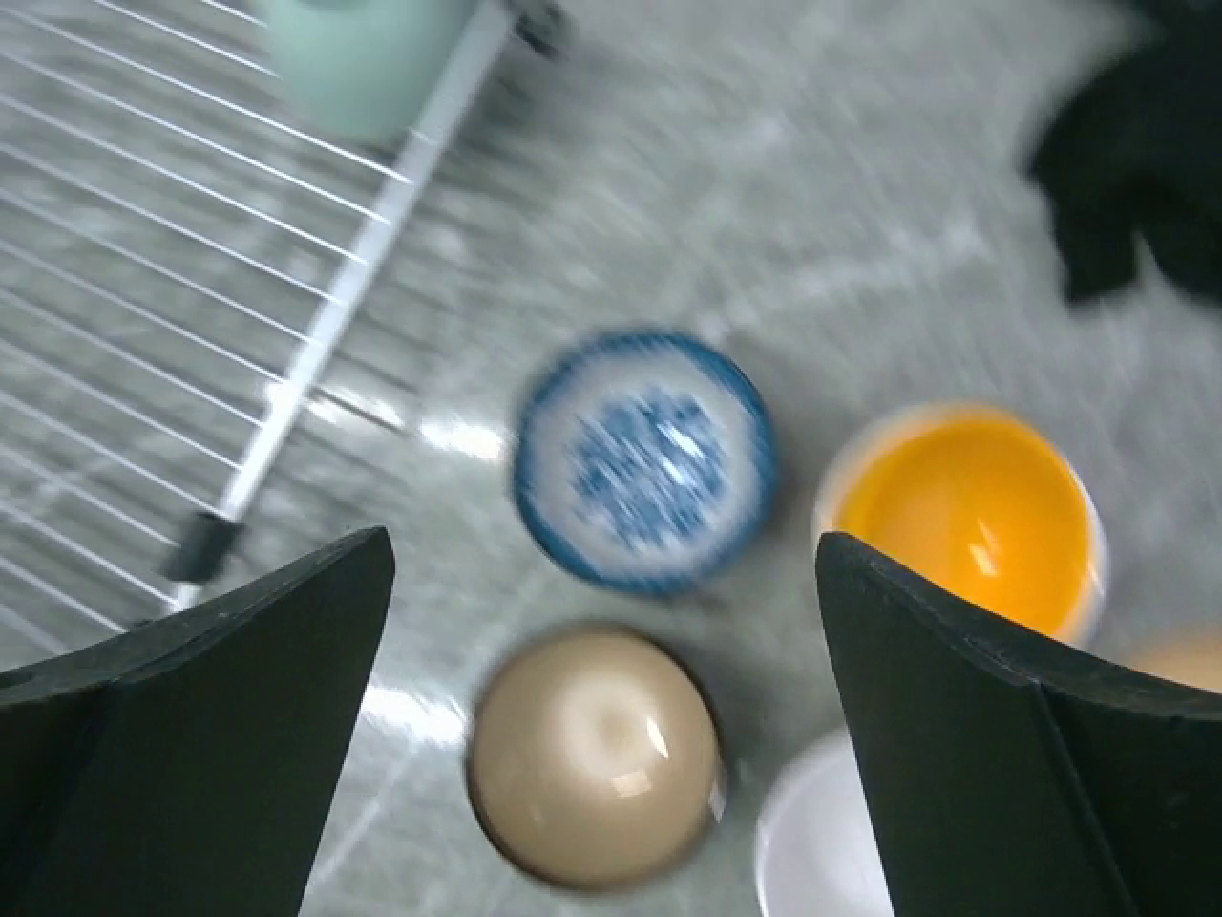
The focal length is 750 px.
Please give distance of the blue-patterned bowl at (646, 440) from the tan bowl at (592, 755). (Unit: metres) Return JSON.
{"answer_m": 0.16}

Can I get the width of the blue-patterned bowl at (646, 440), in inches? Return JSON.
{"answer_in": 5}

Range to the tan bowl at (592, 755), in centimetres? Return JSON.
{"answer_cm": 37}

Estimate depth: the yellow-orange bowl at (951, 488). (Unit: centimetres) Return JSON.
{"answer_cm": 32}

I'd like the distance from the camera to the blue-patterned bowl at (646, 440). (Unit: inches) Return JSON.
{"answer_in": 15}

